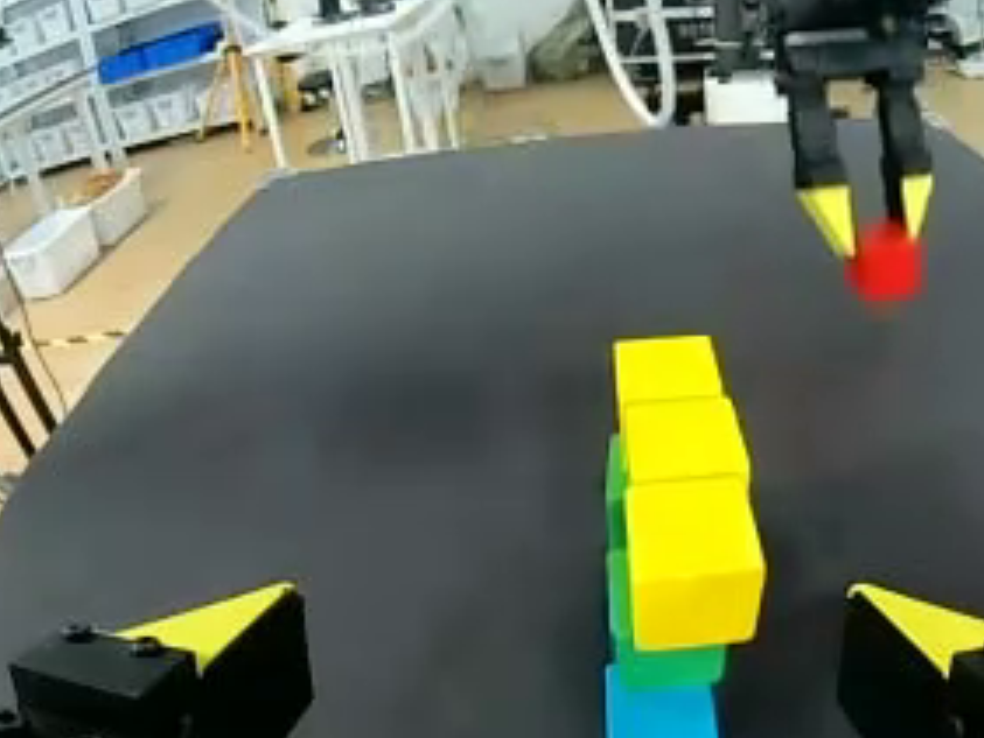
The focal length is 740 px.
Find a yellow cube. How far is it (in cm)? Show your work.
Position in the image: (691, 529)
Opposite edges: (632, 568), (761, 559)
Span in pixels = sqrt((761 - 632)^2 + (568 - 559)^2) = 129 px
Real span ≈ 2.9 cm
Depth = focal length * real span / span in pixels = 740 * 2.9 / 129 = 16.6 cm
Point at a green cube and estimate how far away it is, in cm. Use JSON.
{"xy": [642, 669], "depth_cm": 18.6}
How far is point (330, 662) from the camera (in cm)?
23.5
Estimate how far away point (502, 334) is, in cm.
40.9
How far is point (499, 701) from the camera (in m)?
0.221
